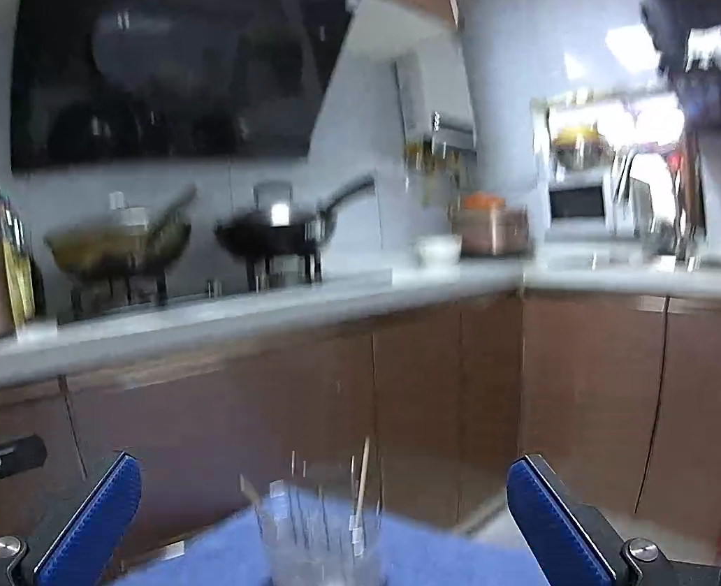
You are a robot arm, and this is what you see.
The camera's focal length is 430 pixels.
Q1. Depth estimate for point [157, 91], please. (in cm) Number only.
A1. 79.9

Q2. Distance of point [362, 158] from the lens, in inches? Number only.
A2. 61.4

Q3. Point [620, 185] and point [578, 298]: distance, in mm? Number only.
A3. 439

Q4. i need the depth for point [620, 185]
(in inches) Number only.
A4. 46.1

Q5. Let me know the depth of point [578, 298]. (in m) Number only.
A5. 1.080

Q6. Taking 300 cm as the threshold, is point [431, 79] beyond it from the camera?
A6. No.

